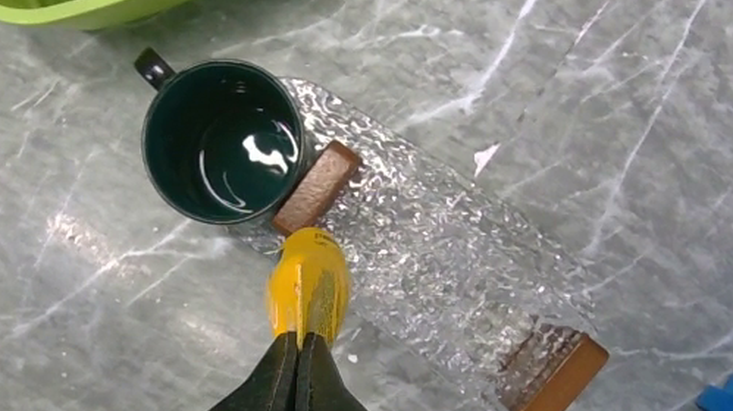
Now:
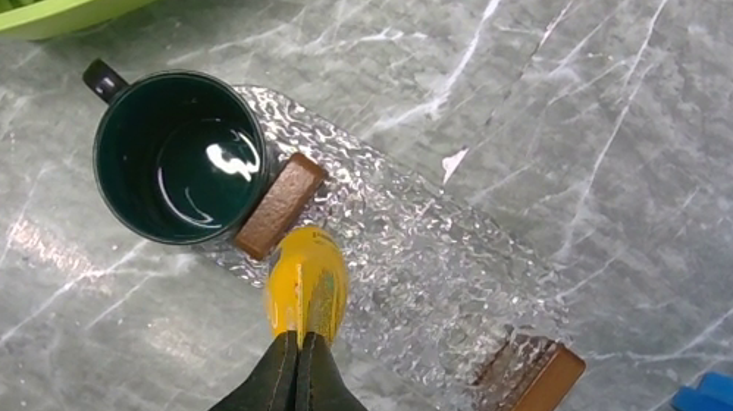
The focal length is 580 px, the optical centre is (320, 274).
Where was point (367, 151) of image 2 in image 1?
[401, 144]
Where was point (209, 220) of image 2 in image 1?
[243, 205]
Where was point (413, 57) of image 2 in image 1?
[449, 54]
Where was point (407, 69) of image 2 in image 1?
[443, 65]
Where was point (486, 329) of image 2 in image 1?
[512, 320]
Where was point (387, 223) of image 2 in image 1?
[418, 211]
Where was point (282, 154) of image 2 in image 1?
[319, 144]
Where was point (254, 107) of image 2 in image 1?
[294, 98]
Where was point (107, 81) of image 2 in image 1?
[157, 69]
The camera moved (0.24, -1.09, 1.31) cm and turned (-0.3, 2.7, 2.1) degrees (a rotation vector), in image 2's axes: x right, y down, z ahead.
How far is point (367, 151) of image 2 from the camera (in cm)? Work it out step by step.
Match in image 1: (401, 144)
Lens distortion: small
Corrected for the turn = (401, 144) rotated by (0.3, -2.7, -2.1) degrees = (369, 139)
Parallax in y = 139 - 151 = -12 px
Pixels from centre = 139 - 274 = -135 px
Depth = (focal length · move down - pixels from centre · move ahead) / parallax = (580 · (-1.09) - (-135) · 1.31) / (-12) = (-632.2 - (-176.85)) / (-12) = -455.35 / (-12) = 37.9 cm
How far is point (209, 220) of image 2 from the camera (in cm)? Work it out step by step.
Match in image 1: (243, 205)
Lens distortion: small
Corrected for the turn = (243, 205) rotated by (0.3, -2.7, -2.1) degrees = (212, 205)
Parallax in y = 205 - 220 = -15 px
Pixels from centre = 205 - 274 = -69 px
Depth = (focal length · move down - pixels from centre · move ahead) / parallax = (580 · (-1.09) - (-69) · 1.31) / (-15) = (-632.2 - (-90.39)) / (-15) = -541.81 / (-15) = 36.1 cm
